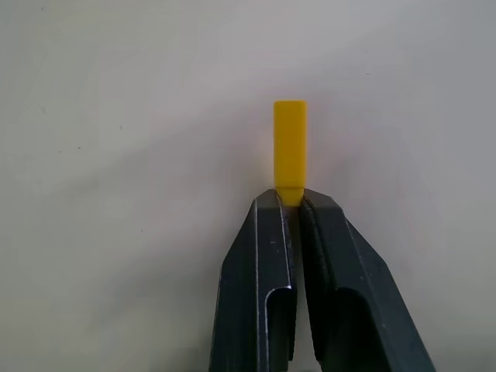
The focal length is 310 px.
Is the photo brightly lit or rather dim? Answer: Rather dim
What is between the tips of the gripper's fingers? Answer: A small yellow block
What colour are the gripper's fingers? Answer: Black
